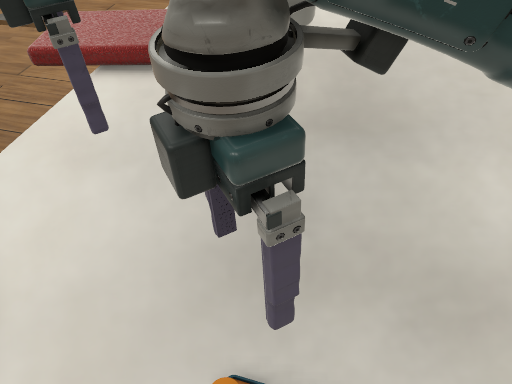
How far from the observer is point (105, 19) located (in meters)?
1.09

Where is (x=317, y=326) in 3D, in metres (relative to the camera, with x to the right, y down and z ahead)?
(0.073, 0.159, 0.503)

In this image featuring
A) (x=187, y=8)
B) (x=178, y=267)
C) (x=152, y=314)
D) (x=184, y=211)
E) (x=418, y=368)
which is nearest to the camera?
(x=187, y=8)

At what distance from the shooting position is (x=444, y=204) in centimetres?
62.9

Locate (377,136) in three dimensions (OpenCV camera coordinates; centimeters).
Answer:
(21.6, -9.9, 75.5)

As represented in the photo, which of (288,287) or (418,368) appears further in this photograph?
(418,368)

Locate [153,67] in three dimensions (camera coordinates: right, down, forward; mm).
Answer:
(-45, -54, 185)

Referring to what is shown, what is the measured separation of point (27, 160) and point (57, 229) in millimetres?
205

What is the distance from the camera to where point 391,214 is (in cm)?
62.1

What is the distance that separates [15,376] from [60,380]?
0.06m

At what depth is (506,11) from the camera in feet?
0.50

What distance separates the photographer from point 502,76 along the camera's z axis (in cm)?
17.4

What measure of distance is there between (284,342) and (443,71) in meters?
0.69

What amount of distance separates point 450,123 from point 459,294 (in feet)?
1.20

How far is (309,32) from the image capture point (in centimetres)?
20.1

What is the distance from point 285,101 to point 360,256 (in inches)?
16.50

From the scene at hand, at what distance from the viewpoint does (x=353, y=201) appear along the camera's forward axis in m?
0.65

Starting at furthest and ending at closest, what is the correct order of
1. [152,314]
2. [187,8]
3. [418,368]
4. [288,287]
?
[152,314] > [418,368] > [288,287] > [187,8]

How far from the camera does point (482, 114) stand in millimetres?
781

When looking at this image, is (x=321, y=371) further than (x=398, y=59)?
No

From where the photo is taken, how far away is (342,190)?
663 mm

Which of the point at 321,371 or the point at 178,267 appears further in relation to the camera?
the point at 178,267

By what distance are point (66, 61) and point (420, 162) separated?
54.6cm
